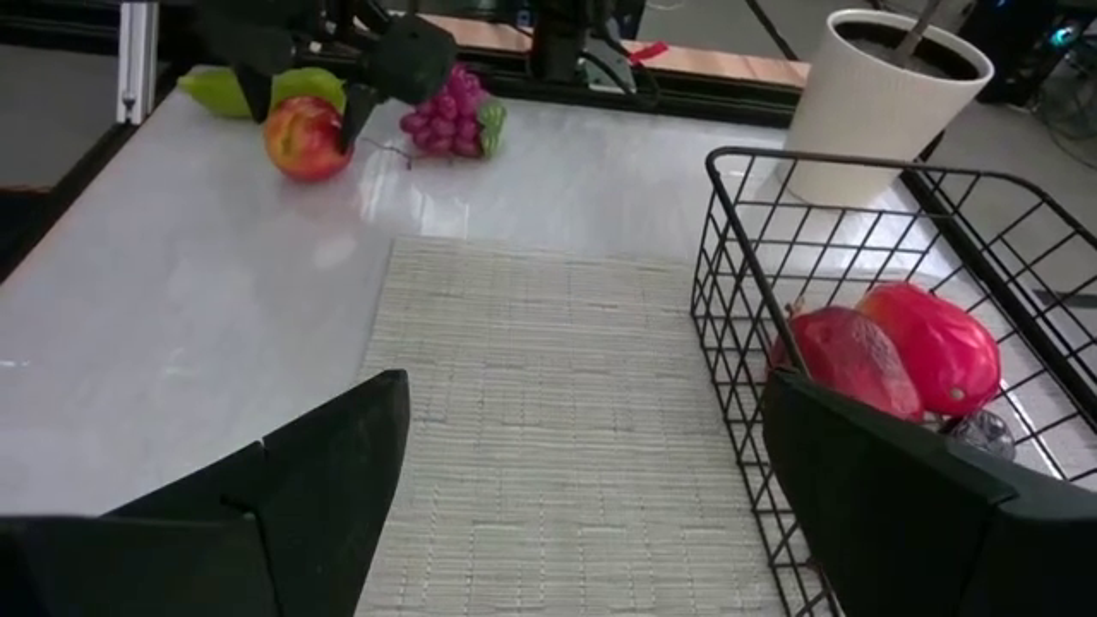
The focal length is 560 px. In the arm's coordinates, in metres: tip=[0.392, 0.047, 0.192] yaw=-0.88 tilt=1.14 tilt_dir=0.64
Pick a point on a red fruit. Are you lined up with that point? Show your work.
Red fruit: at (947, 345)
Going straight down, the gripper lands: below the picture
Offset right in the picture: about 0.231 m
Offset up in the picture: about 0.145 m
Picture right, in the arm's axes = (cos(yaw), sin(yaw)) = (cos(-0.88), sin(-0.88)) = (0.637, -0.771)
Picture up, in the arm's axes = (-sin(yaw), cos(yaw)) = (0.771, 0.637)
Move = offset right * picture right + offset up * picture up = 0.231 * (0.637, -0.771) + 0.145 * (0.771, 0.637) = (0.259, -0.086) m
New position = tip + move = (0.392, 0.047) + (0.259, -0.086) = (0.651, -0.039) m
Distance to move = sqrt(0.259^2 + (-0.086)^2) = 0.273 m
Lined up (within 0.02 m)? 0.273 >= 0.02, so no
